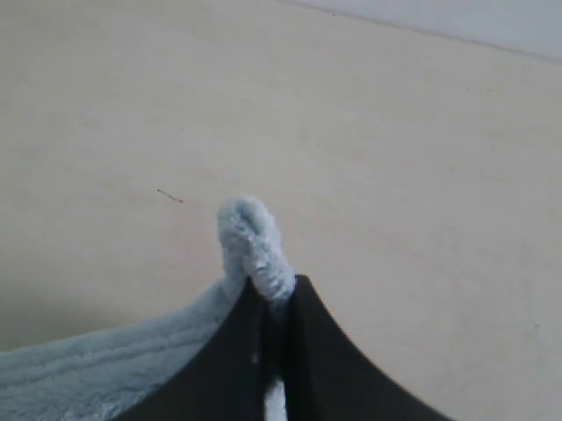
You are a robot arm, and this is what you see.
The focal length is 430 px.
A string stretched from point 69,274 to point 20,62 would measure 19.7 cm.
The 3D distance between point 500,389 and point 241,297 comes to 27.9 cm.
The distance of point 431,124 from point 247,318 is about 35.4 cm.
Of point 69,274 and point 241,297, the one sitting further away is point 69,274.
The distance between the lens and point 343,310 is 31.0 cm.
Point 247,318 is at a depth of 9.1 cm.
